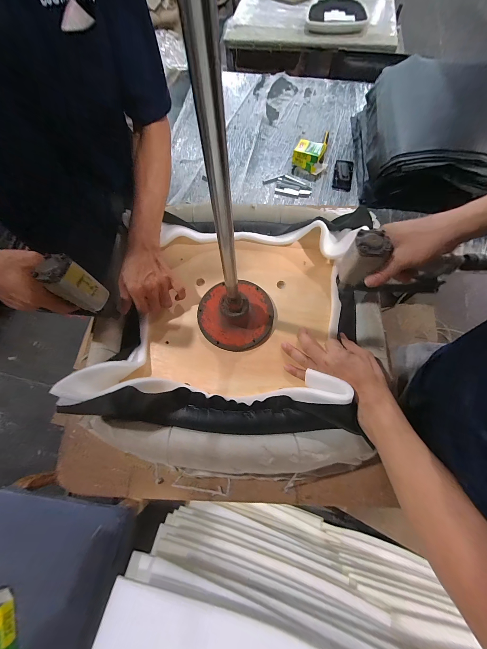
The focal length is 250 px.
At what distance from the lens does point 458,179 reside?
0.829m

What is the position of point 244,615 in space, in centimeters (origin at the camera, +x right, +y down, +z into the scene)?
(0.1, 52.5, 44.6)

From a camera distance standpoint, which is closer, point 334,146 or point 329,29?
point 334,146

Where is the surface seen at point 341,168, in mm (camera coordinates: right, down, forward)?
(425, -674, 1068)

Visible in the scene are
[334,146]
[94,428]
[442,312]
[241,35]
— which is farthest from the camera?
[241,35]

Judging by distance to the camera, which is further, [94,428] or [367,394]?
[94,428]

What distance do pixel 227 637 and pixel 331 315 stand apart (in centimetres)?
59.2

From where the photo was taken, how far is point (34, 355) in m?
1.648

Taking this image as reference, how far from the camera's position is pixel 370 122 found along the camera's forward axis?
1015 mm

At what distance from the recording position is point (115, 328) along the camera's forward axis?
0.489 m

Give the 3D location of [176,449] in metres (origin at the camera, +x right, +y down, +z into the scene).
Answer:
(-0.104, 0.195, 0.385)

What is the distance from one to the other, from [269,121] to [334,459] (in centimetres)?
146.6

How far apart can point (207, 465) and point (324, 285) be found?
395 millimetres

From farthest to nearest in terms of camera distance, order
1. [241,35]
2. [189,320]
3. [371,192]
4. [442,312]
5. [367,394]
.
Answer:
1. [241,35]
2. [442,312]
3. [371,192]
4. [189,320]
5. [367,394]

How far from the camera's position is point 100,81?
373 mm

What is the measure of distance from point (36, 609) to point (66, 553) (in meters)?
0.104

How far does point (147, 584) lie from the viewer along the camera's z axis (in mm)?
448

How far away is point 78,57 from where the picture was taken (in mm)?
344

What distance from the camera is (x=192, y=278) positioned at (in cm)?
52.5

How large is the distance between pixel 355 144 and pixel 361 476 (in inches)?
52.23

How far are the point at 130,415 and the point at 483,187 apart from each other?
48.79 inches

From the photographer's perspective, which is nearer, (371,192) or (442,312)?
(371,192)

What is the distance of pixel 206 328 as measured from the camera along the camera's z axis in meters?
0.472
